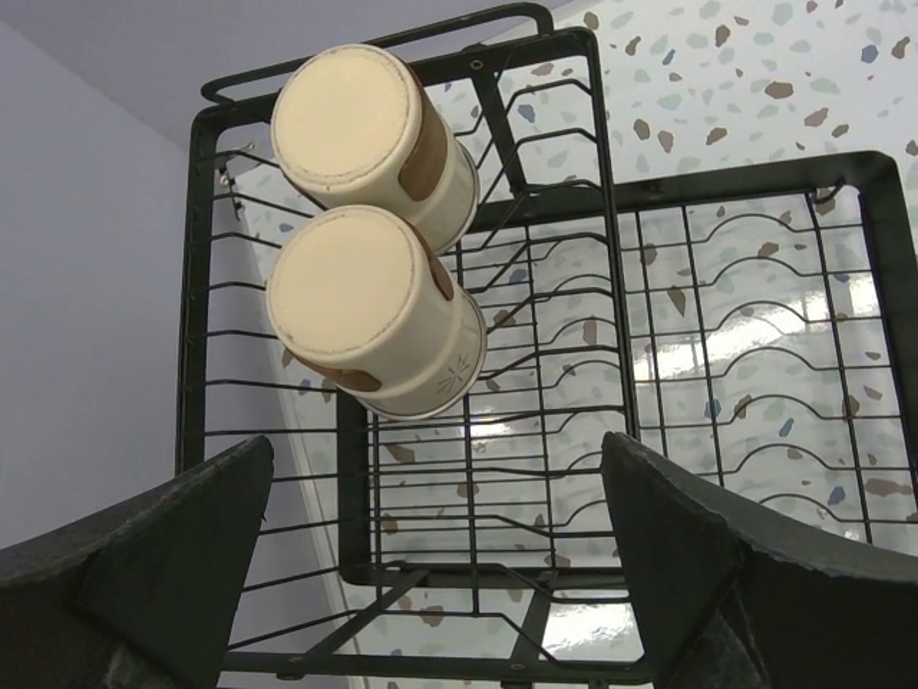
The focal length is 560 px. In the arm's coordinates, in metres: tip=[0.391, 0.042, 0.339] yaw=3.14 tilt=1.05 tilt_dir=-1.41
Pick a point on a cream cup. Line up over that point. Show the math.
Cream cup: at (359, 132)
Spot straight below the gripper: (556, 449)
Error right in the image: about -0.046 m
Error up in the image: about 0.121 m
Image right, in the arm's axes = (cos(yaw), sin(yaw)) = (cos(3.14), sin(3.14)) = (-1.000, 0.002)
Image up, in the arm's axes = (-sin(yaw), cos(yaw)) = (-0.002, -1.000)
Move = error right * image right + error up * image up = -0.046 * (-1.000, 0.002) + 0.121 * (-0.002, -1.000) = (0.046, -0.121) m
Target = tip + move = (0.391, 0.042) + (0.046, -0.121) = (0.437, -0.079) m
Length of the move = sqrt(0.046^2 + (-0.121)^2) = 0.129 m
Lined up already (within 0.02 m)? 0.129 >= 0.02, so no
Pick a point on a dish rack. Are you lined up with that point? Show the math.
Dish rack: at (722, 316)
Spot straight below the gripper: (556, 449)
Error right in the image: about 0.131 m
Error up in the image: about 0.101 m
Image right, in the arm's axes = (cos(yaw), sin(yaw)) = (cos(3.14), sin(3.14)) = (-1.000, 0.002)
Image up, in the arm's axes = (-sin(yaw), cos(yaw)) = (-0.002, -1.000)
Move = error right * image right + error up * image up = 0.131 * (-1.000, 0.002) + 0.101 * (-0.002, -1.000) = (-0.131, -0.101) m
Target = tip + move = (0.391, 0.042) + (-0.131, -0.101) = (0.260, -0.059) m
Length of the move = sqrt((-0.131)^2 + (-0.101)^2) = 0.165 m
Lined up (within 0.02 m)? 0.165 >= 0.02, so no
